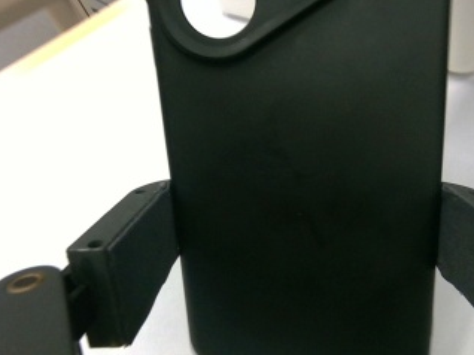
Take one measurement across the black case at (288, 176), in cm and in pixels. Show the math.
Actual size ≈ 7.3 cm
Endpoints: (172, 176), (438, 176)
Size in pixels = 438 − 172 = 266 px
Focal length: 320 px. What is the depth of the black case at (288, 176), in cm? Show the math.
Depth = focal length × actual size / size in pixels = 320 × 7.3 / 266 = 8.8 cm
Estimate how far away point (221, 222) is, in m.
0.091
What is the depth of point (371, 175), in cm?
8.5
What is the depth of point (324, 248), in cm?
9.1
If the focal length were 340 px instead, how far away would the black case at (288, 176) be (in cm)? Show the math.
Depth = focal length × actual size / size in pixels = 340 × 7.3 / 266 = 9.3 cm
